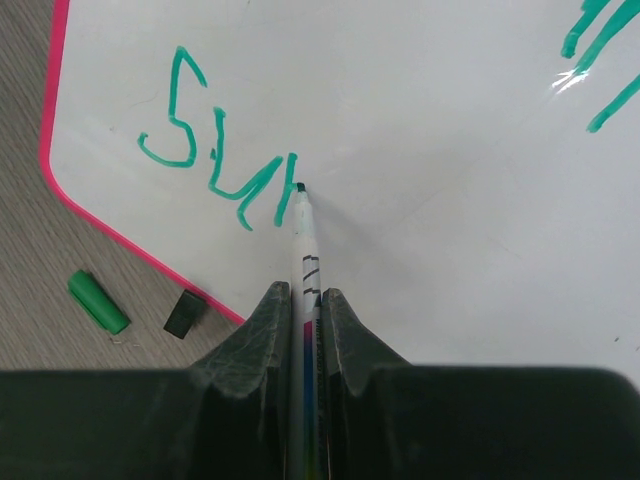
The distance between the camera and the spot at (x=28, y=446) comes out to 1.2 inches.
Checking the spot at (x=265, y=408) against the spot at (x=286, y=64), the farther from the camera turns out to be the spot at (x=286, y=64).
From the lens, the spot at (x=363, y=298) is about 7.9 inches away.
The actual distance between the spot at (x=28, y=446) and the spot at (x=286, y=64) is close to 5.8 inches.
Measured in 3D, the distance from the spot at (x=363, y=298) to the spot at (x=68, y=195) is 6.5 inches.
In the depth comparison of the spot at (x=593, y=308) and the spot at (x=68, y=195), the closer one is the spot at (x=593, y=308).
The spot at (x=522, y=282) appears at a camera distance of 6.7 inches.
